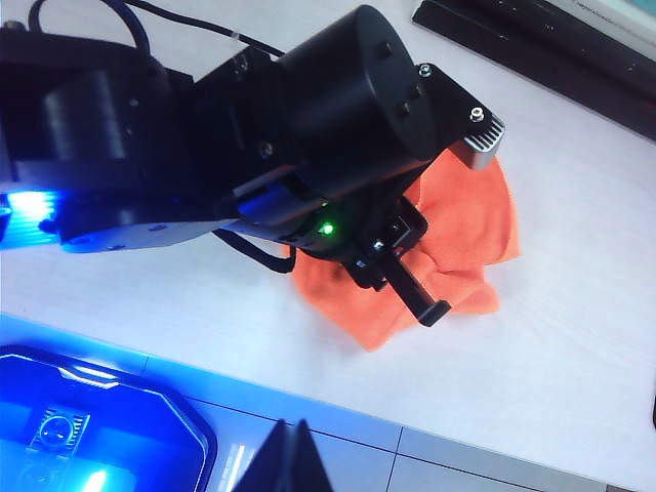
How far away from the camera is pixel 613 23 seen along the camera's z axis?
384mm

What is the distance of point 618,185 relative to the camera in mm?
439

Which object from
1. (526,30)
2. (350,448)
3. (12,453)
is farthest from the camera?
(350,448)

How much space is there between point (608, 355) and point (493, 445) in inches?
5.36

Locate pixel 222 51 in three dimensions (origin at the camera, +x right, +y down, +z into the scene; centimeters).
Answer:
(-8.5, -14.7, 35.8)

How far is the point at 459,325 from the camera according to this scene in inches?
14.93

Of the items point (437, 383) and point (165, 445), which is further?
point (165, 445)

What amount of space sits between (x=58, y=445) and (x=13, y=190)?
0.891m

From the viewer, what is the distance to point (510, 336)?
0.390 meters

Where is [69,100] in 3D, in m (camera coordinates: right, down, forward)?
(-0.071, -0.039, 0.126)

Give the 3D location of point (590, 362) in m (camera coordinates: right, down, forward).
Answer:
(0.224, 0.103, 0.408)

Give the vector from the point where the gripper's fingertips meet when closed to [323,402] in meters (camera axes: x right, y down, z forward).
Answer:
(0.001, 0.079, 0.247)

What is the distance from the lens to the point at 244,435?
1012 millimetres

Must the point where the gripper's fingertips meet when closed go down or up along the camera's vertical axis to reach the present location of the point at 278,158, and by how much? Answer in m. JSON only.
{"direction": "up", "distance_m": 0.066}

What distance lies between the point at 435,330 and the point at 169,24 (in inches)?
12.23

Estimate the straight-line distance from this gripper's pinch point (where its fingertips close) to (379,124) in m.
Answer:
0.093

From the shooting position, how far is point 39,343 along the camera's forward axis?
929 millimetres

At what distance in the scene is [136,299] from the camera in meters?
0.318

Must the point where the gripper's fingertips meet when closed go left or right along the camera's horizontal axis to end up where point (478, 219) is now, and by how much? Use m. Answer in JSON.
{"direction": "right", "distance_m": 0.114}

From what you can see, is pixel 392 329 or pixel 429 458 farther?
pixel 429 458

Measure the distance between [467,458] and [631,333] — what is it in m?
0.850

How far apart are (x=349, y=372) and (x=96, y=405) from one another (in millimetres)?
703

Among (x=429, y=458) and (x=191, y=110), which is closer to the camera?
(x=191, y=110)

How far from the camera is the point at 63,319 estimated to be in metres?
0.305

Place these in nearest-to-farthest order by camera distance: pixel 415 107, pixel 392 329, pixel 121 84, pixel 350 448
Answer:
pixel 121 84
pixel 415 107
pixel 392 329
pixel 350 448

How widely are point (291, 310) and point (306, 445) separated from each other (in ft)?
0.855

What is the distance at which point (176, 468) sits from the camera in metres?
0.874
